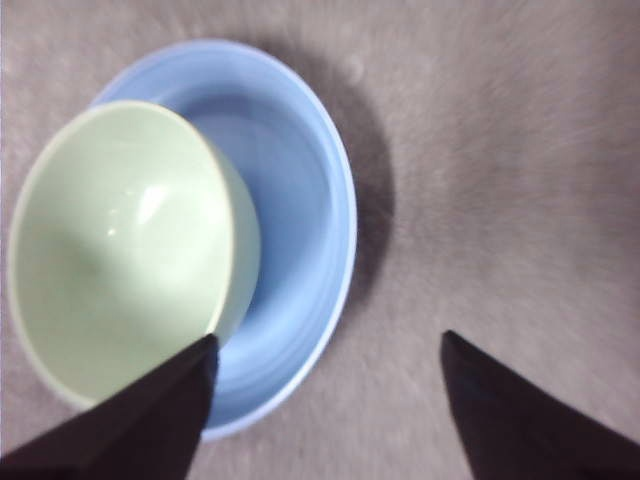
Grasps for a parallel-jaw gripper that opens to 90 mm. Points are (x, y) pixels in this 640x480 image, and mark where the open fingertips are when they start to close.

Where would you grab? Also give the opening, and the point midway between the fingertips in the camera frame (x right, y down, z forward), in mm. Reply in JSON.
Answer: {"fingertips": [[178, 280], [200, 121]], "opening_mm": 90, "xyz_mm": [-77, -21, 252]}

